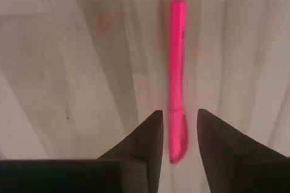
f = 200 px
* **fingertip aim correction toward the pink marker located at (176, 64) (inches; count left and up as positive):** 0.0, 0.8
* **approach-axis distance from the gripper tips to the pink marker located at (176, 64) (inches):** 1.3
